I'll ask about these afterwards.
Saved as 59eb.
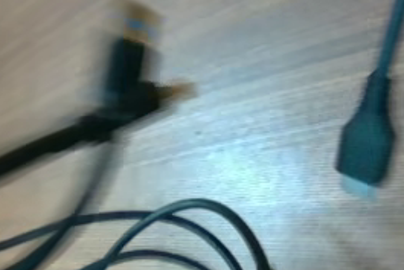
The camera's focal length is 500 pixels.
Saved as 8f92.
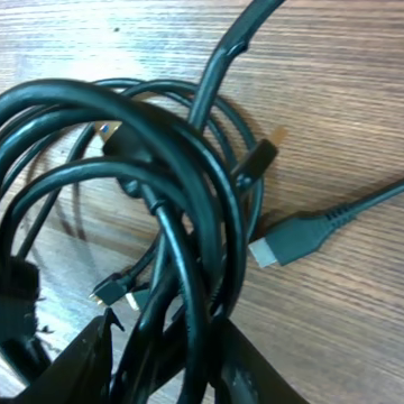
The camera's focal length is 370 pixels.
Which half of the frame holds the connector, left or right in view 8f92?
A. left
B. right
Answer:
B
